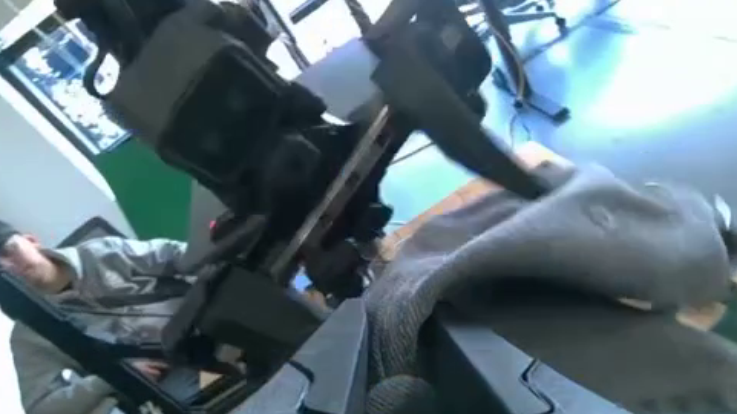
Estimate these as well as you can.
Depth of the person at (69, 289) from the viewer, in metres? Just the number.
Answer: 1.653
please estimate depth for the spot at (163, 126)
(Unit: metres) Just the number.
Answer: 0.189
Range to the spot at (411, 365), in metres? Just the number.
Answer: 0.092
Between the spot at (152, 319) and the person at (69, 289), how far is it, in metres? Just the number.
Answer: 0.314
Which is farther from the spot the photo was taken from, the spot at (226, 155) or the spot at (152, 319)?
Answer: spot at (152, 319)
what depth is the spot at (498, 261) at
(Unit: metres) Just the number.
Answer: 0.100
